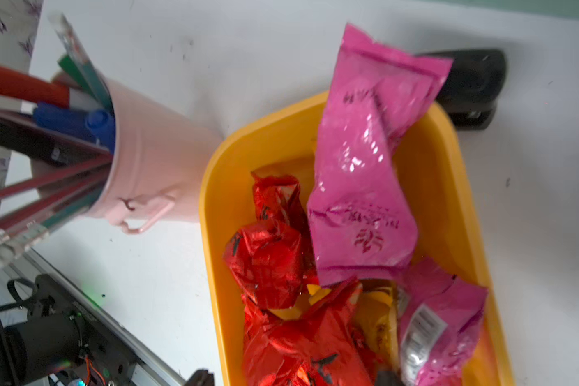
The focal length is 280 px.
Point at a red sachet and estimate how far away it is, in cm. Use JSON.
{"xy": [263, 257], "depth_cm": 15.7}
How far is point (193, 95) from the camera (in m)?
0.274
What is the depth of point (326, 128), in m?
0.140
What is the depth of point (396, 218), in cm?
14.0
